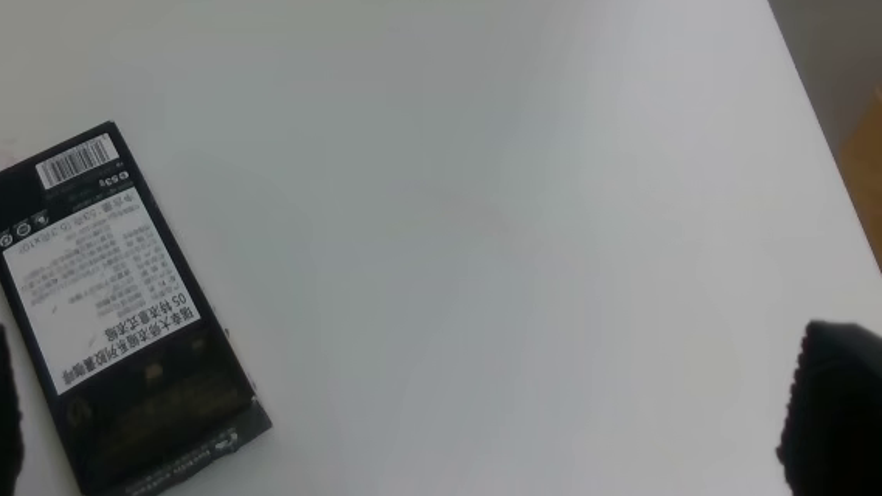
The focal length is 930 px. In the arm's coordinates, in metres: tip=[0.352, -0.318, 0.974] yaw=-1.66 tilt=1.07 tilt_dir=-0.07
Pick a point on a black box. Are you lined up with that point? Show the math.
Black box: pixel (117, 310)
Where the gripper would land if lowered vertically: below the image
Offset right in the image ≈ -0.099 m
Offset up in the image ≈ 0.109 m
Image right, in the arm's axes = (cos(yaw), sin(yaw)) = (cos(-1.66), sin(-1.66)) = (-0.089, -0.996)
Image up, in the arm's axes = (-sin(yaw), cos(yaw)) = (0.996, -0.089)
Move = offset right * image right + offset up * image up = -0.099 * (-0.089, -0.996) + 0.109 * (0.996, -0.089) = (0.117, 0.089) m
Goal = tip + move = (0.352, -0.318) + (0.117, 0.089) = (0.469, -0.229) m
Length of the move = sqrt(0.117^2 + 0.089^2) = 0.147 m
Lined up (within 0.02 m)? 0.147 >= 0.02, so no
